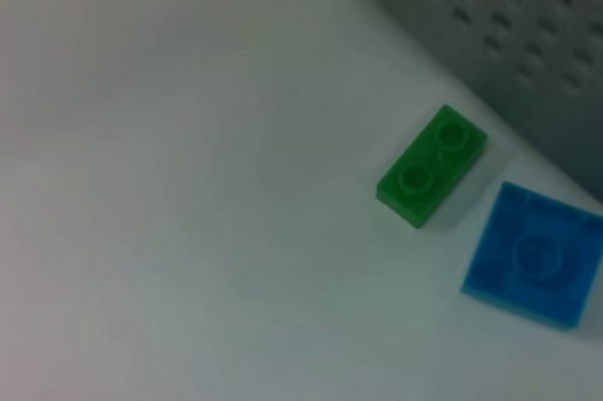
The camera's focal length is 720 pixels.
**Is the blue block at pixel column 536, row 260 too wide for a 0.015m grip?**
Yes.

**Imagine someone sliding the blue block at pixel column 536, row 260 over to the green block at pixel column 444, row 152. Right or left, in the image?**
Left.

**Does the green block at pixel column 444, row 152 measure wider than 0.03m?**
No.

